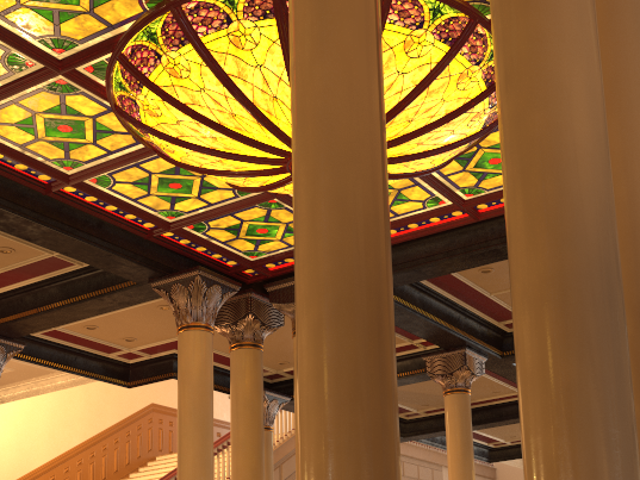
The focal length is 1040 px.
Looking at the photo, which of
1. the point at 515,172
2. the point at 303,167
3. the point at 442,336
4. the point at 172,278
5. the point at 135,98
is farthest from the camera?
the point at 442,336

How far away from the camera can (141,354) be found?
46.3 feet

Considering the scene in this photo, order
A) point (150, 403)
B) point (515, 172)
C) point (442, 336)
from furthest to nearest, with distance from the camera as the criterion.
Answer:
point (150, 403), point (442, 336), point (515, 172)

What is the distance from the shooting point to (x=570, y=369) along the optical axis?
2.97 metres

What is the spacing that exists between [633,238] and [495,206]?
20.2 ft

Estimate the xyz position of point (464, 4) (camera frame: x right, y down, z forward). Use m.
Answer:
(0.92, -1.49, 6.92)

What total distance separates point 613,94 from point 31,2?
166 inches

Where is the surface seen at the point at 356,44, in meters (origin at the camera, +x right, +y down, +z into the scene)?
(0.13, -0.70, 3.93)

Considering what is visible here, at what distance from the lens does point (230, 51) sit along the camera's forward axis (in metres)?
6.95

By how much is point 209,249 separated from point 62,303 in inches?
75.5

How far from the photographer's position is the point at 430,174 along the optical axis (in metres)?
9.33

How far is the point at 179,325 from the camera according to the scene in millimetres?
10545

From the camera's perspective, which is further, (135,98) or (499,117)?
(135,98)

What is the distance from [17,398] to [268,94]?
404 inches

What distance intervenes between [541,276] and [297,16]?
151 centimetres

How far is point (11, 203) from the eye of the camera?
916cm

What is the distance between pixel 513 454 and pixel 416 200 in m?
12.8

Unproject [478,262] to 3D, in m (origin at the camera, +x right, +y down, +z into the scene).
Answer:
(1.62, 0.23, 10.55)

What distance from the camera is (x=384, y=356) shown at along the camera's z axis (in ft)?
11.6

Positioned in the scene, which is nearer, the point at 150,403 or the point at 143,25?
the point at 143,25

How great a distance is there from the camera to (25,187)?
9.27 m

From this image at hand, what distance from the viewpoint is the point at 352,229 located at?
3646mm

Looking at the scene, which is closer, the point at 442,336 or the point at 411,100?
the point at 411,100
